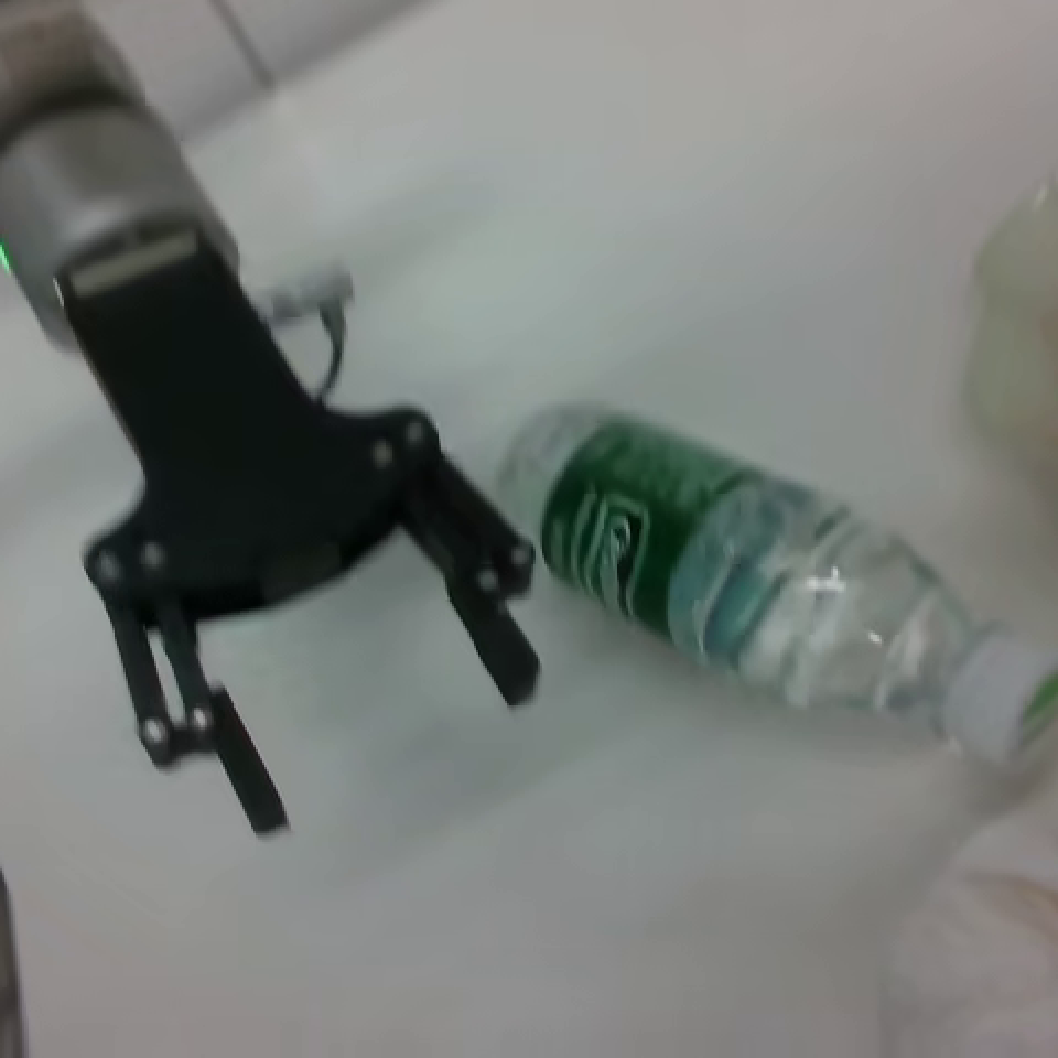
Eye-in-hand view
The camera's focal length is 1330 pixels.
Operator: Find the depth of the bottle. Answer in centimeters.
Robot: 36.3
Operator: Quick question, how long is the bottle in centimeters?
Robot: 17.9
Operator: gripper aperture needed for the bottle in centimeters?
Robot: 5.7
